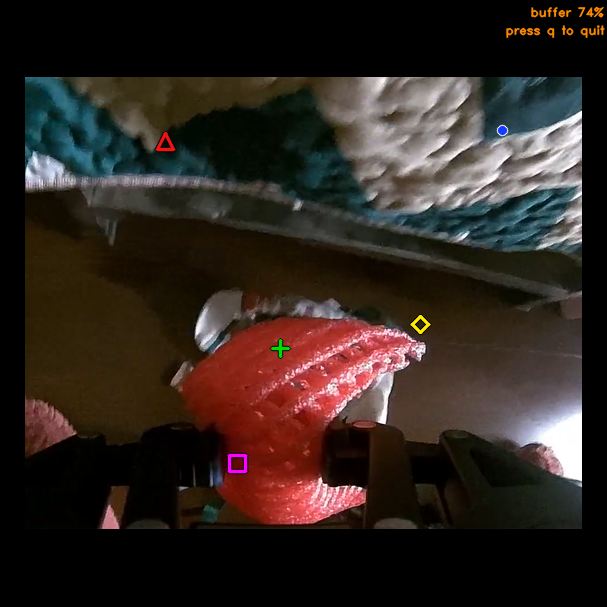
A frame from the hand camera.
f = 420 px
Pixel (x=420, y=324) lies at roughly 49.9 centimetres from the camera.
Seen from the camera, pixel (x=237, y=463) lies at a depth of 10.9 centimetres.
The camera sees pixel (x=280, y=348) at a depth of 12.4 centimetres.
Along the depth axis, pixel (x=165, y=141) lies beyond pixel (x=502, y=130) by 6.0 centimetres.
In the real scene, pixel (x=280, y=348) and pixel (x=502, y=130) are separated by 11.2 centimetres, point to point.
